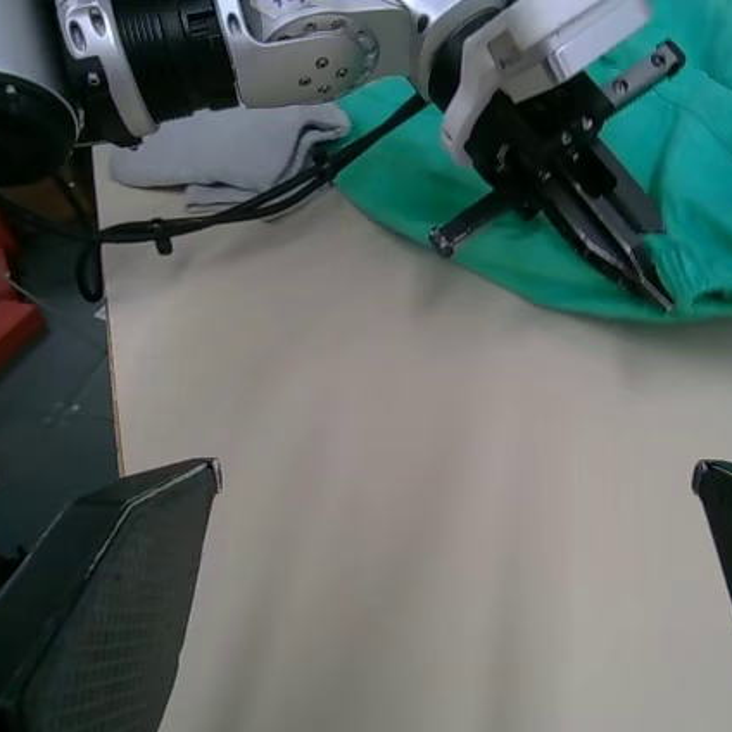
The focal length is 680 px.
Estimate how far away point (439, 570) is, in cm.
23.7
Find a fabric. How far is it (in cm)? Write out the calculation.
Position in the image: (228, 154)
Edges: (130, 186), (345, 117)
Span in pixels = √((345 − 130)² + (186 − 117)²) = 226 px
True span ≈ 13.9 cm
Depth = focal length × true span / span in pixels = 680 × 13.9 / 226 = 41.8 cm
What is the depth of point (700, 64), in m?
0.378
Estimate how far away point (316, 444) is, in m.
0.285
